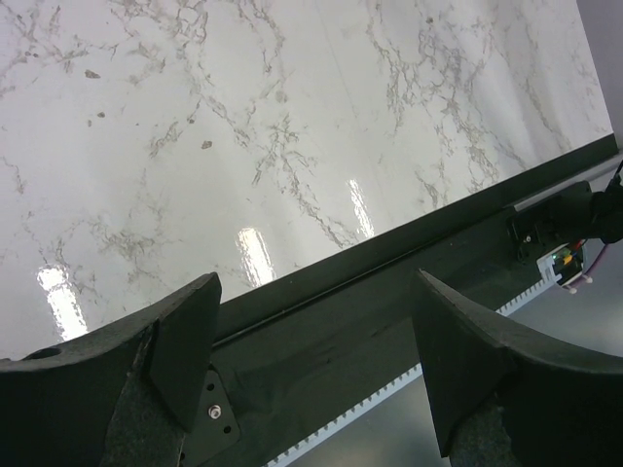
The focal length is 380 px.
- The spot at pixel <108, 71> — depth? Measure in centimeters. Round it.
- About 31 centimeters.
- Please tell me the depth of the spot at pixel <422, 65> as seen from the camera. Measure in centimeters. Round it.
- The camera is 47 centimeters from the spot at pixel <422, 65>.
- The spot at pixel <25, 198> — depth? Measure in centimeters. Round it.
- The spot at pixel <25, 198> sits about 28 centimeters away.
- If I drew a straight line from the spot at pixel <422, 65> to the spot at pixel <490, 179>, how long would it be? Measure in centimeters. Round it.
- Close to 17 centimeters.
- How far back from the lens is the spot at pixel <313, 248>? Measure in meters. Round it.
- Looks like 0.38 meters.
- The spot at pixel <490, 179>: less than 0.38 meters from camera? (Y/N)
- N
